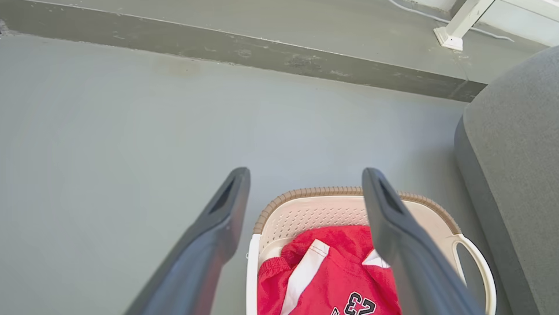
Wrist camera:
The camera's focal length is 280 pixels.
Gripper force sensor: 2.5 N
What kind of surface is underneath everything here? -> It is a smooth, plain grey floor.
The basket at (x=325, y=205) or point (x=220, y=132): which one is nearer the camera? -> basket at (x=325, y=205)
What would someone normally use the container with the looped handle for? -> Holding or carrying laundry
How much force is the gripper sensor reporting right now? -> The gripper force sensor is reporting 2.5 N.
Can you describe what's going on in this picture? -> Two dark gripper fingers reach in from the bottom edge, over a pale basket with a red and white garment inside. The basket sits on a plain grey floor, with a grey upholstered-looking piece on the right. A raised grey ledge runs along the top, with a white metal leg and a cable at the upper right.
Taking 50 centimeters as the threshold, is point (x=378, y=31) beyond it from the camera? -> Yes
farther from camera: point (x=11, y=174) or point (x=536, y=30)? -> point (x=536, y=30)
